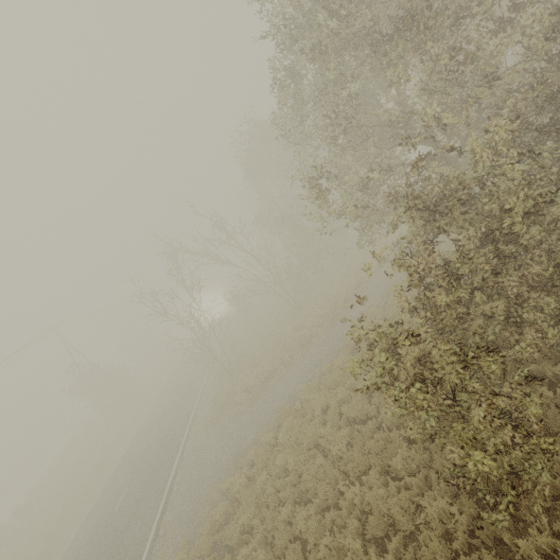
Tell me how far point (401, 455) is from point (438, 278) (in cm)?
435

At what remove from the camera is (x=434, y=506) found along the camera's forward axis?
6.03 metres

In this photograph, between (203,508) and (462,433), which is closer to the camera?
(462,433)

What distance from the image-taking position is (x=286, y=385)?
15213mm

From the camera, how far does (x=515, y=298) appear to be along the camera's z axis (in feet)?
21.5

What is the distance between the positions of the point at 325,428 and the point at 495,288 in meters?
6.70

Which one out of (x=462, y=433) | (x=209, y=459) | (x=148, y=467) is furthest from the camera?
(x=148, y=467)

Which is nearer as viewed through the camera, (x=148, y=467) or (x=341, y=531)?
(x=341, y=531)

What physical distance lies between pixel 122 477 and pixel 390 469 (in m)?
17.4

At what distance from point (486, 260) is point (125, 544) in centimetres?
1620

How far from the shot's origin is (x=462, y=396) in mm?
4321

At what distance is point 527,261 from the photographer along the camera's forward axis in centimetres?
624

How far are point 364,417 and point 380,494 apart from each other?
113 inches

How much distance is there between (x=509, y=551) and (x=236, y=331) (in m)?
26.5

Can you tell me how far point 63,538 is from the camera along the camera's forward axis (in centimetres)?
1677

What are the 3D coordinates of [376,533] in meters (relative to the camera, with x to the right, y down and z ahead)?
(2.07, 5.47, 6.51)

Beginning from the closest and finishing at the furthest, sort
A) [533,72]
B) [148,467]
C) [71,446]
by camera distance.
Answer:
[533,72], [148,467], [71,446]

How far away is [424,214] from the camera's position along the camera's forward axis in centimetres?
708

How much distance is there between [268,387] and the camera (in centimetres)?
1634

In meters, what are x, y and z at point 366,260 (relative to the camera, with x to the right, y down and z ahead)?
(6.20, -1.36, 21.79)

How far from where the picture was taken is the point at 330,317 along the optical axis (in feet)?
60.7

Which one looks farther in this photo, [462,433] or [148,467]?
[148,467]
